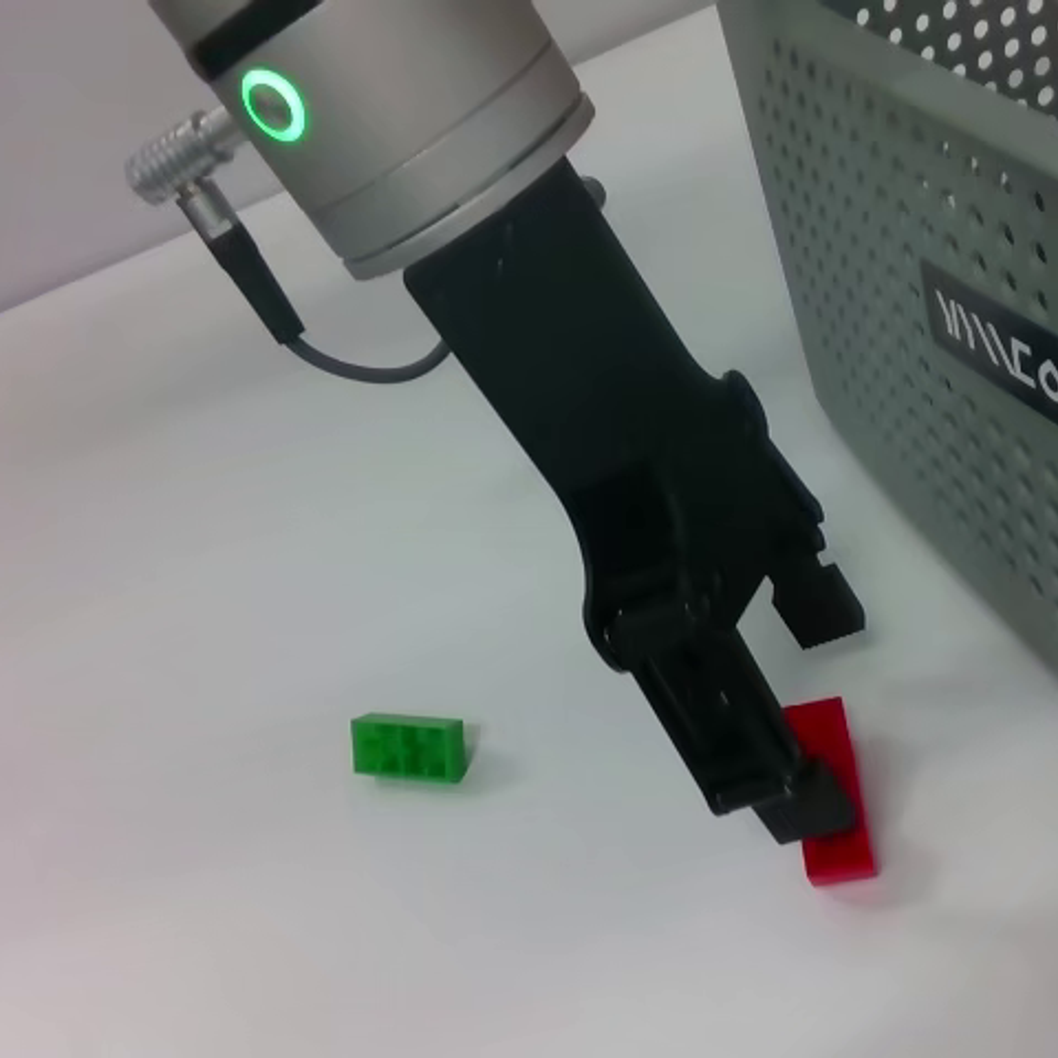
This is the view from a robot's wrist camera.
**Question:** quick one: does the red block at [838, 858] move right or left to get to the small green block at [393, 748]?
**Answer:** left

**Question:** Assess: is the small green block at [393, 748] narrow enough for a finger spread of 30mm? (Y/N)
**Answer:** Y

